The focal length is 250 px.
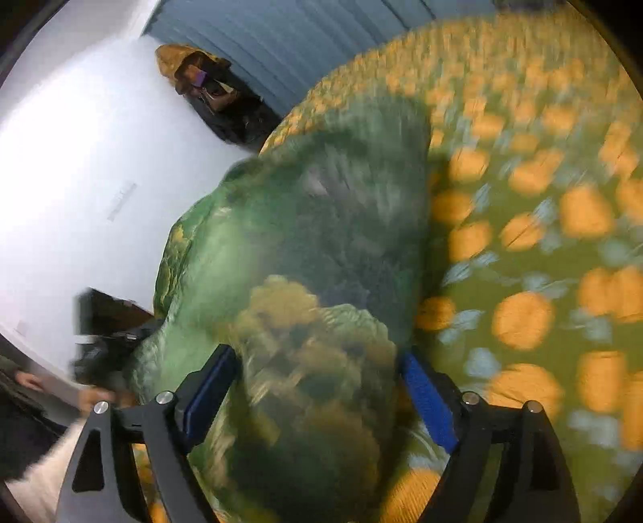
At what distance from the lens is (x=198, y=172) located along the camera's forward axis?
1.692m

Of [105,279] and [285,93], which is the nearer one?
[105,279]

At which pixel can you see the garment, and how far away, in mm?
(301,241), 114 mm

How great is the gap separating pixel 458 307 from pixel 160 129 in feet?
7.100

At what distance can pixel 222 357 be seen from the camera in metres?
0.096

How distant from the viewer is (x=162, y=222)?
1.490m

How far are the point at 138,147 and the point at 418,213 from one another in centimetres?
201.8

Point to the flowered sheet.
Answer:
(542, 261)

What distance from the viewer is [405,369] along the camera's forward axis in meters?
0.101

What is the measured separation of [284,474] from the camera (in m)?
0.078

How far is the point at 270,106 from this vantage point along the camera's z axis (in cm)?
192.4

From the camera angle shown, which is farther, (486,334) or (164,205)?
(164,205)

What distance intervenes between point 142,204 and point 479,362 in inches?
74.41

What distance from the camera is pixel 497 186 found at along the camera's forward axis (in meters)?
0.152

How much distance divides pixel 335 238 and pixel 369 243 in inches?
0.64

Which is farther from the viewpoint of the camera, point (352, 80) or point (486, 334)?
point (352, 80)

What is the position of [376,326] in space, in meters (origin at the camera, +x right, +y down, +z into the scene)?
(0.026, 0.020, 0.102)

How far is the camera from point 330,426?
0.086 meters

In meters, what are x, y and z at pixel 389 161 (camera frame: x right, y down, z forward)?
(0.043, -0.069, 0.130)
